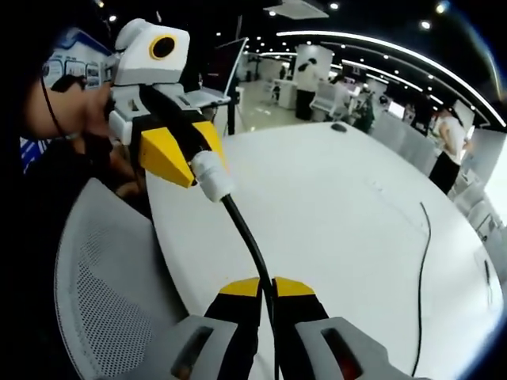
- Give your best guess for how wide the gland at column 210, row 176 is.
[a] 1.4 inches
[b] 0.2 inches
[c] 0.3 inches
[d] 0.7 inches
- d
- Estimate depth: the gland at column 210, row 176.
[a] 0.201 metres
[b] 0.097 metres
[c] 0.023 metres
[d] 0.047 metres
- b
